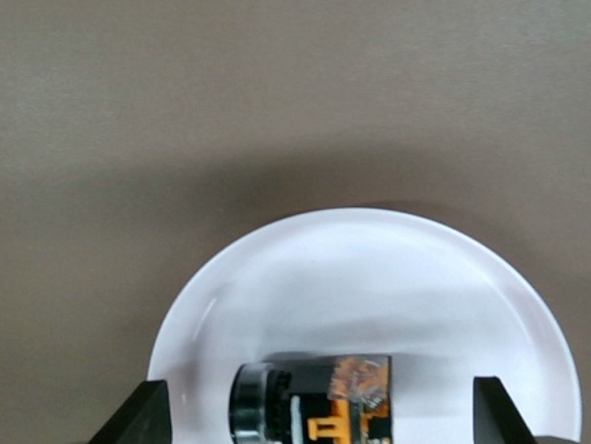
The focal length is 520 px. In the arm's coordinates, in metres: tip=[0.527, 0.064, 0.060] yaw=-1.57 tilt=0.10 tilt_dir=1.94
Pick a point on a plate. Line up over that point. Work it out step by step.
Plate: at (335, 281)
Spot straight below the gripper: (342, 315)
Gap right in the picture ~ -0.002 m
Gap up in the picture ~ 0.016 m
Picture right, in the arm's axes = (cos(yaw), sin(yaw)) = (cos(-1.57), sin(-1.57)) = (0.001, -1.000)
Picture up, in the arm's axes = (-sin(yaw), cos(yaw)) = (1.000, 0.001)
Move = gap right * picture right + gap up * picture up = -0.002 * (0.001, -1.000) + 0.016 * (1.000, 0.001) = (0.016, 0.002) m
Goal = tip + move = (0.527, 0.064) + (0.016, 0.002) = (0.543, 0.066) m
Distance to move = sqrt(0.016**2 + 0.002**2) = 0.016 m
Already lined up (within 0.02 m)? 0.016 < 0.02, so yes
